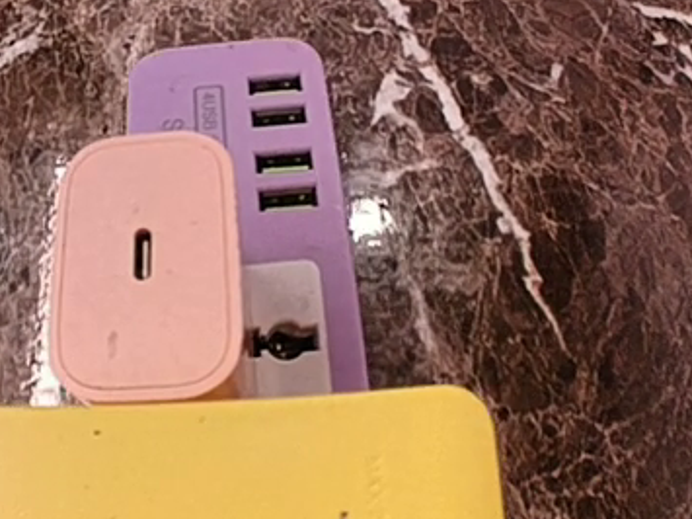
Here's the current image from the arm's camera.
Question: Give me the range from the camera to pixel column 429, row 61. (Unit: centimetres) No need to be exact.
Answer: 20 cm.

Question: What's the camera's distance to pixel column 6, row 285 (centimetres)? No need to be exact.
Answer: 16 cm.

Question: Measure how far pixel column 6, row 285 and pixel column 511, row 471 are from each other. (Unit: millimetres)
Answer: 139 mm.

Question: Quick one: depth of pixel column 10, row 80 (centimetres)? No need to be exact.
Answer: 19 cm.

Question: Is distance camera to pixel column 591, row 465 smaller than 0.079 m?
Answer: No.

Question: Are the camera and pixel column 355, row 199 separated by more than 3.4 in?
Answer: Yes.

